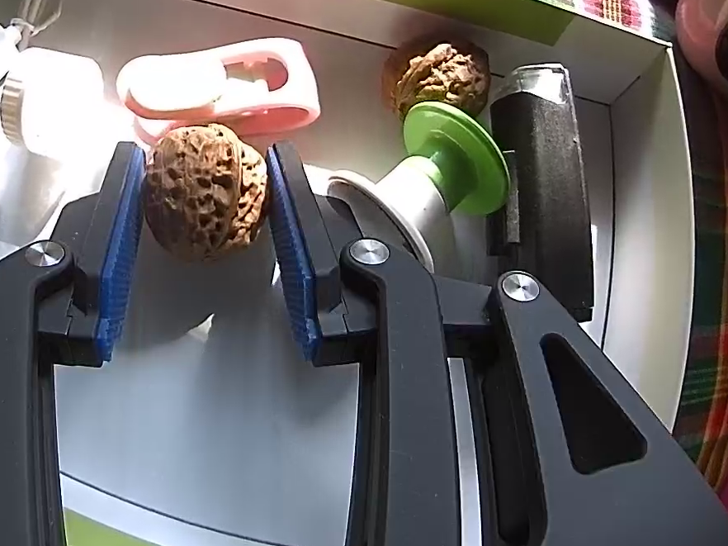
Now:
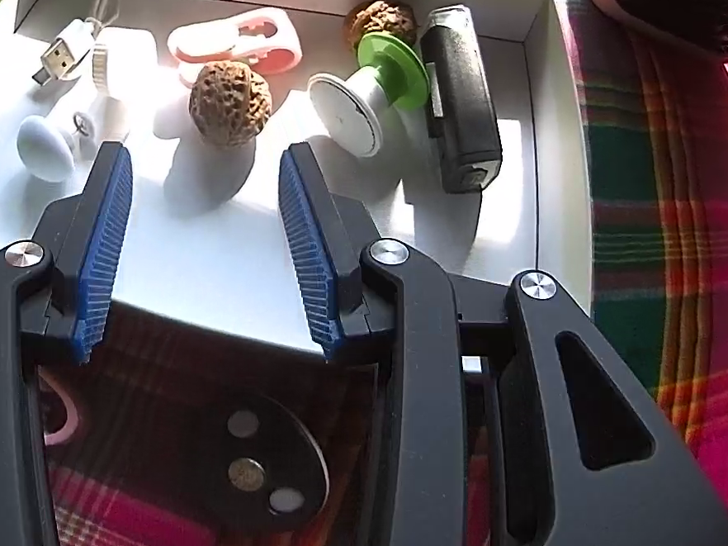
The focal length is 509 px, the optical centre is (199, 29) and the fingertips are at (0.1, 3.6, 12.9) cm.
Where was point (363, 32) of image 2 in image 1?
[418, 92]
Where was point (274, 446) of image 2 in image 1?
out of view
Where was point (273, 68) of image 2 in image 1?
[276, 127]
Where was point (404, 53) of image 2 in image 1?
[477, 139]
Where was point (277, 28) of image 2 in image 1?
[287, 71]
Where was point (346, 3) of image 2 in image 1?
[390, 31]
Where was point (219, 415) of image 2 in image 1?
out of view
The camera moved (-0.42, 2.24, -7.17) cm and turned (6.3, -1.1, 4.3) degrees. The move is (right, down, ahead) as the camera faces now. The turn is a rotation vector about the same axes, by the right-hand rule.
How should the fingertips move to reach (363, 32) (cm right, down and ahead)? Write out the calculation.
Match in image 1: (418, 92)
Lens distortion: noticeable, but triangulation still works here
With the camera's turn undone = (418, 92) rotated by (-6.3, 1.1, -4.3) degrees = (440, 133)
Shift in y = 133 - 32 = 101 px
Pixels from centre = 133 - 29 = 104 px
Depth = (focal length * move down - pixels from centre * move ahead) / shift = (509 * 2.24 - 104 * (-7.17)) / 101 = (1140.16 - (-745.68)) / 101 = 1885.84 / 101 = 18.7 cm
Right of the camera ~ 6.2 cm
Down from the camera ~ 0.1 cm
From the fingertips = (right, down, depth) - fingertips = (6.2, 0.1, 18.7) - (0.1, 3.6, 12.9) = (6.1, -3.5, 5.8) cm
Between the fingers? no
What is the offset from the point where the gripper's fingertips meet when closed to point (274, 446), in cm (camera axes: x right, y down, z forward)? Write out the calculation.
Match in image 1: out of view, so can't triangulate
Estimated depth ~ 9.7 cm
Right of the camera ~ 1.9 cm
Down from the camera ~ 10.7 cm
From the fingertips = (right, down, depth) - fingertips = (1.9, 10.7, 9.7) - (0.1, 3.6, 12.9) = (1.8, 7.1, -3.2) cm
Between the fingers? no
